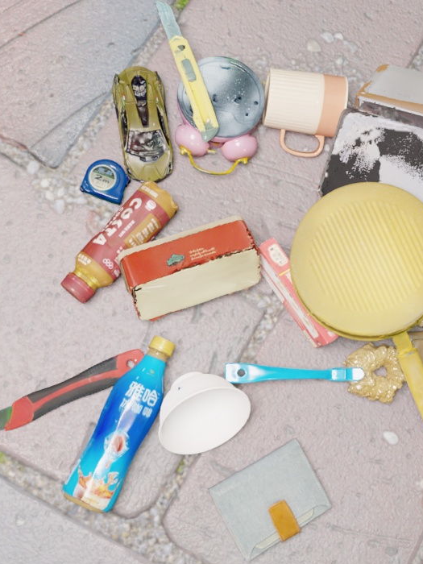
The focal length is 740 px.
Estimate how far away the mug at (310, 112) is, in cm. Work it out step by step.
Edge pixels: (304, 71), (304, 157)
Real size ≈ 11.9 cm
Size in the image = 157 − 71 = 86 px
Depth = focal length × real size / size in the image = 740 × 11.9 / 86 = 102.4 cm
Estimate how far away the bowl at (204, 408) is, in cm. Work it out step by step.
Edge pixels: (159, 413), (250, 413)
Real size ≈ 11.4 cm
Size in the image = 250 − 159 = 91 px
Depth = focal length × real size / size in the image = 740 × 11.4 / 91 = 92.7 cm
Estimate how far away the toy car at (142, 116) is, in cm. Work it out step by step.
Edge pixels: (133, 65), (153, 182)
Real size ≈ 15.7 cm
Size in the image = √((153 − 133)² + (182 − 65)²) = 119 px
Depth = focal length × real size / size in the image = 740 × 15.7 / 119 = 97.6 cm
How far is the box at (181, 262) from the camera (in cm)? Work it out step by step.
Edge pixels: (126, 288), (256, 245)
Real size ≈ 17.3 cm
Size in the image = √((256 − 126)² + (288 − 245)²) = 137 px
Depth = focal length × real size / size in the image = 740 × 17.3 / 137 = 93.4 cm
